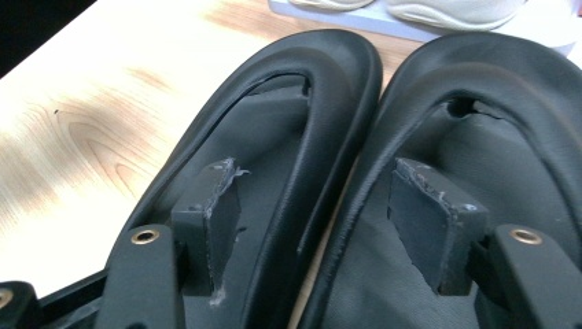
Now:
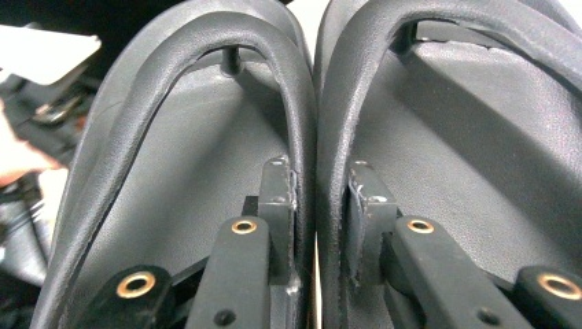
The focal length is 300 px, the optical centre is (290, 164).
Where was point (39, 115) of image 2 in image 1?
out of view
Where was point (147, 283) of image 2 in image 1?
on the gripper
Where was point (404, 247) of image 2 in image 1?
on the gripper
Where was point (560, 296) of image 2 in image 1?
out of view
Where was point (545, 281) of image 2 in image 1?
out of view
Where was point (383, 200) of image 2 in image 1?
moved
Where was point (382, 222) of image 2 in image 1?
moved
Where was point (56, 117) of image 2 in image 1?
out of view
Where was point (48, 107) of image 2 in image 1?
out of view
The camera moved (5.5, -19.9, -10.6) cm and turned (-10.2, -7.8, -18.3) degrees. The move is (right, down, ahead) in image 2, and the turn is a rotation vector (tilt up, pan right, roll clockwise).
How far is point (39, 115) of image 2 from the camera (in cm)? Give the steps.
In image 1: out of view, so can't triangulate
Depth by eye ≈ 24.5 cm
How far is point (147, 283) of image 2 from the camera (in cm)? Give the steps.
In image 1: it moves with the camera, so can't triangulate
Depth by eye ≈ 6.3 cm
